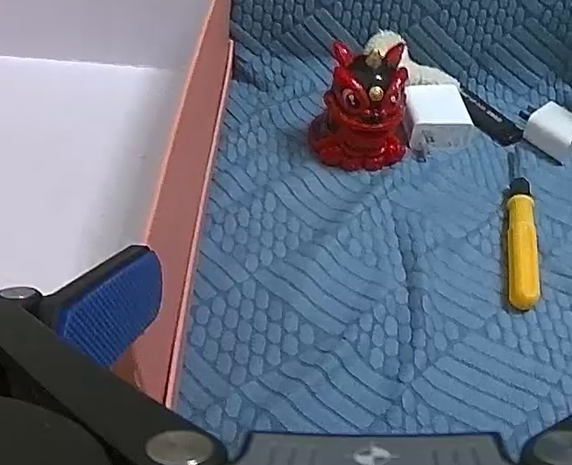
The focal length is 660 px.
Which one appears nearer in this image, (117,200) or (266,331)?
(266,331)

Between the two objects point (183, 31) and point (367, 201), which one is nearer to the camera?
point (367, 201)

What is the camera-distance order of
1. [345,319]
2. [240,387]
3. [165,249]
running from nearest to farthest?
[165,249] → [240,387] → [345,319]

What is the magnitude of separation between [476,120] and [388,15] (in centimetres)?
11.8

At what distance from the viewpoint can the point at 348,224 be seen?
0.448m

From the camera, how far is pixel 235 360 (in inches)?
14.83

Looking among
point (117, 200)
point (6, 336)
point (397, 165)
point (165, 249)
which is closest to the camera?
point (6, 336)

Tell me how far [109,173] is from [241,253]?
0.390 feet

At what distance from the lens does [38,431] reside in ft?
0.221

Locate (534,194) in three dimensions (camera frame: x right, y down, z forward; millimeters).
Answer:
(191, -25, 483)

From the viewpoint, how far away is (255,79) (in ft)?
1.805

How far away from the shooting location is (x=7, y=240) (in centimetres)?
41.8

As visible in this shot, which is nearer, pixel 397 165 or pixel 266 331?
pixel 266 331

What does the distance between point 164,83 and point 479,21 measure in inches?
10.91

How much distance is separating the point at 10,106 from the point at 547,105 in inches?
17.88

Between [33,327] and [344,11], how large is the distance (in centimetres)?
48.4

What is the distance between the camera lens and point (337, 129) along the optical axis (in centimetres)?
47.5

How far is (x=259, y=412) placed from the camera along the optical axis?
1.160 ft

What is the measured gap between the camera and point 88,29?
526 millimetres

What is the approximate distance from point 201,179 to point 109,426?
341mm

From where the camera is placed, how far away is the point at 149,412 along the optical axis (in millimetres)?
75

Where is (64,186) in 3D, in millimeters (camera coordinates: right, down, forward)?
(-160, -28, 455)

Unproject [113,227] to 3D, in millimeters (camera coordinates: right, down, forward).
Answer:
(-116, -1, 433)
